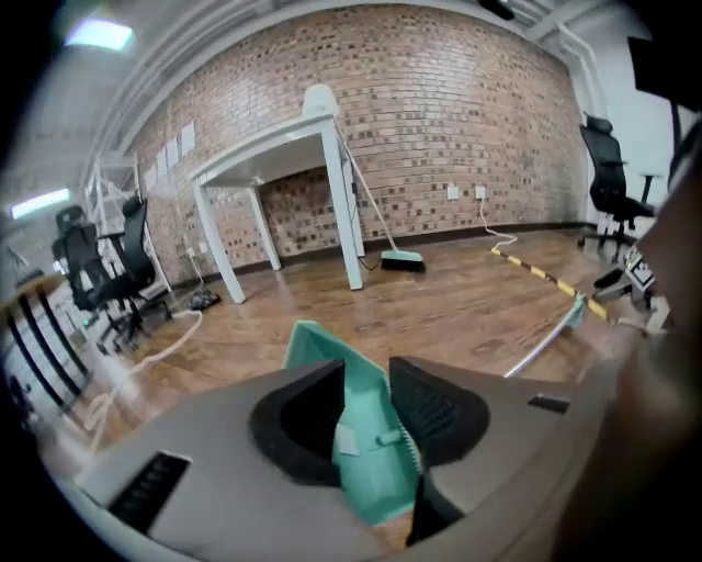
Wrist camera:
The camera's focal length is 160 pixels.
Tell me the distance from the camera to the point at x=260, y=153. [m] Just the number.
0.525
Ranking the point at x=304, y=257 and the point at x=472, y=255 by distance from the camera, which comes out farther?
point at x=304, y=257
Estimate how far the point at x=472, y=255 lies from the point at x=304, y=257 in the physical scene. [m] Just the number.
1.216
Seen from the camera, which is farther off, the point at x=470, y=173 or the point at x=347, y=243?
point at x=470, y=173
